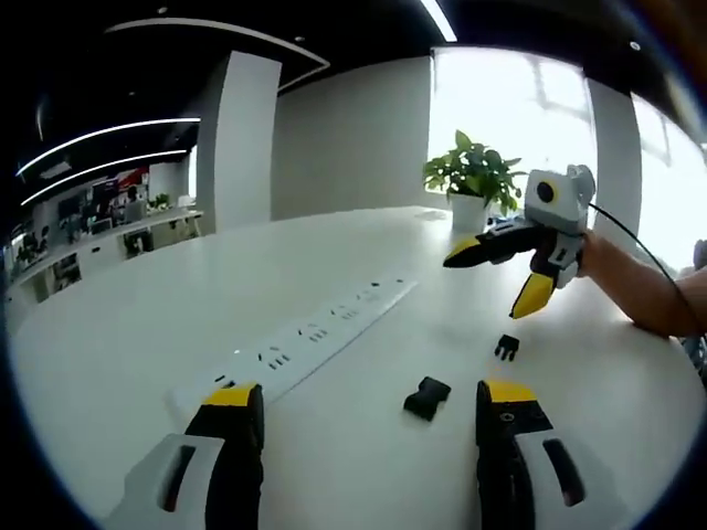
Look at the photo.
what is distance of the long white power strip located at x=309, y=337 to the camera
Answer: 19.2 centimeters
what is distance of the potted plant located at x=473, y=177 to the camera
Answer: 63.3 centimeters
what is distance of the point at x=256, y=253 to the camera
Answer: 41.1 centimeters
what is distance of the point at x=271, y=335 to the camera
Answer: 19.0 centimeters
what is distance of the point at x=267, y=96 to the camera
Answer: 176.5 centimeters
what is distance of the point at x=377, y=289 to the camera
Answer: 28.7 centimeters
